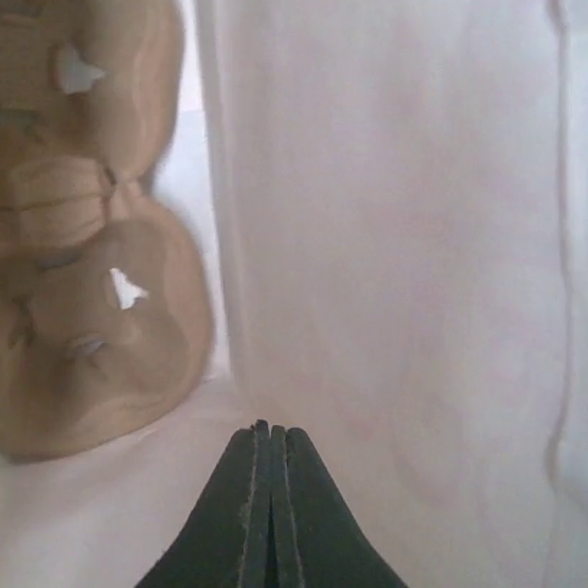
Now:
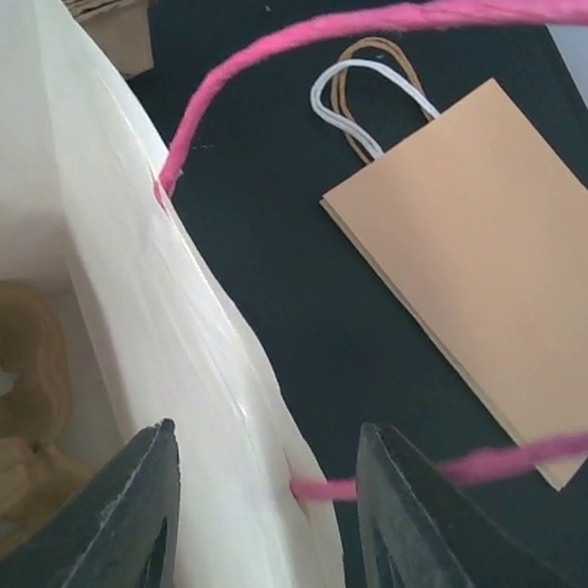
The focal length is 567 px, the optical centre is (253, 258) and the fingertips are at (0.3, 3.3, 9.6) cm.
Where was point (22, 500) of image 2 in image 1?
[91, 238]
